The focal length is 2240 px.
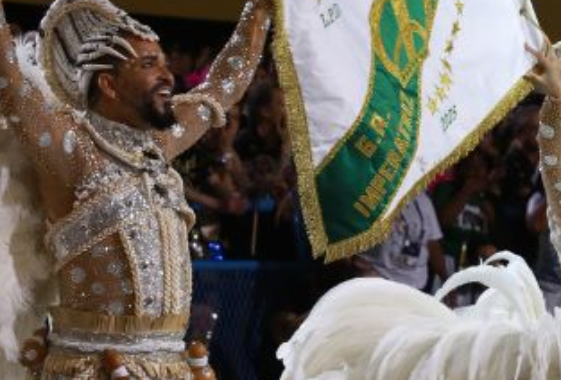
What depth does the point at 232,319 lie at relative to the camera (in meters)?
12.3

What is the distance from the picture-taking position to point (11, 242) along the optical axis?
220 inches

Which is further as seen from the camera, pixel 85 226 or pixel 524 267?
pixel 524 267

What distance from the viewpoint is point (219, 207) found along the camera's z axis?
1245cm

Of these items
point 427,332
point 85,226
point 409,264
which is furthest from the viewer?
point 409,264

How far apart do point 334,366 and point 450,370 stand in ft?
1.35

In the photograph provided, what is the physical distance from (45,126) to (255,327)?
709 cm

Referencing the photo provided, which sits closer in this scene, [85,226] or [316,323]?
[85,226]

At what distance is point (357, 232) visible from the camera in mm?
6634

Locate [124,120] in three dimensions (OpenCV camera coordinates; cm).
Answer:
(-38, -17, 548)

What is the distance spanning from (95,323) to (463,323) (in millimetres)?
1440

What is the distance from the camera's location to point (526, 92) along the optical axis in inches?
274

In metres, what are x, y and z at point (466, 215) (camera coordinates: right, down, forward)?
(1.07, 0.15, 12.78)

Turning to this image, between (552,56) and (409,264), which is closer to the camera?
(552,56)

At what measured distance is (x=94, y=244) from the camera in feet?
17.5

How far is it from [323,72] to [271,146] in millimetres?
6309

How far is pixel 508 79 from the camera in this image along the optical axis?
22.6 ft

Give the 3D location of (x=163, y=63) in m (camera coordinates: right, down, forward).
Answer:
(-0.29, -0.32, 5.62)

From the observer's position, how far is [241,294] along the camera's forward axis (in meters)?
12.3

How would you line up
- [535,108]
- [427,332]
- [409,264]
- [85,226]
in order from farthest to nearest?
1. [535,108]
2. [409,264]
3. [427,332]
4. [85,226]

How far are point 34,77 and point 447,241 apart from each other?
7.28 meters

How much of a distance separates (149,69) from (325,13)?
1172 mm

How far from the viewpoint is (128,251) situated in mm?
5318
